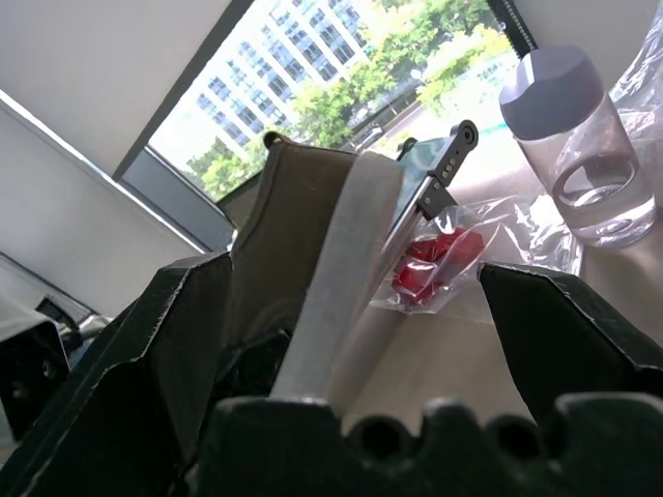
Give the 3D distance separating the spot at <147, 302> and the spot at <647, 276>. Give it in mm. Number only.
322
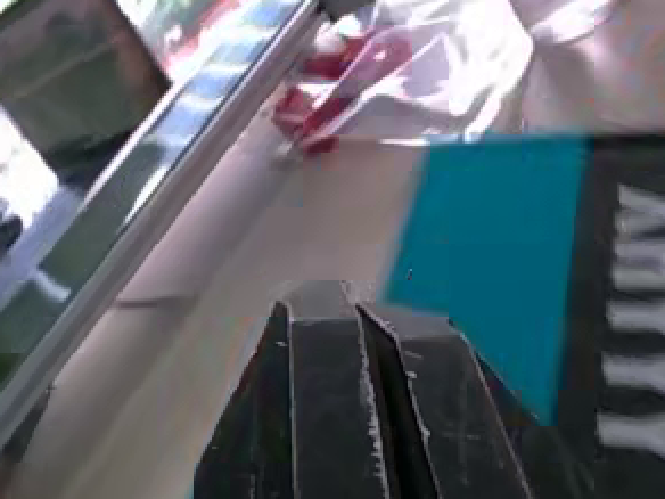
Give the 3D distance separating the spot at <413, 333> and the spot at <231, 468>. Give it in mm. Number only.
21
